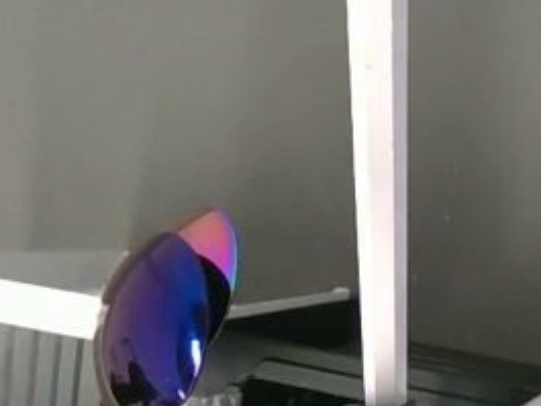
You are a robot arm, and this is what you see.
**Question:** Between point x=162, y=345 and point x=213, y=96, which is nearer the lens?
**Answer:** point x=162, y=345

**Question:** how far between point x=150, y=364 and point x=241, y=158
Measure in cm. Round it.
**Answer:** 19 cm

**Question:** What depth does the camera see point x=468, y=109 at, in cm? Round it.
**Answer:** 31 cm

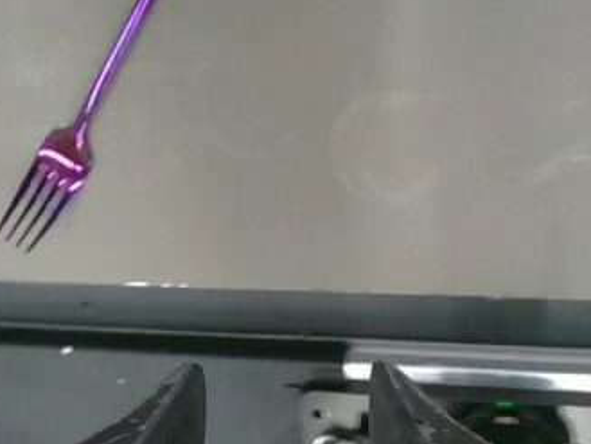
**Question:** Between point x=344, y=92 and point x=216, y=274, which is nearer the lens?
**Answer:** point x=344, y=92

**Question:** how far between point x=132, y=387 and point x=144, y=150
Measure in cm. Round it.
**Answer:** 14 cm

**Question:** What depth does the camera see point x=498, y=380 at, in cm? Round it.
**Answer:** 32 cm

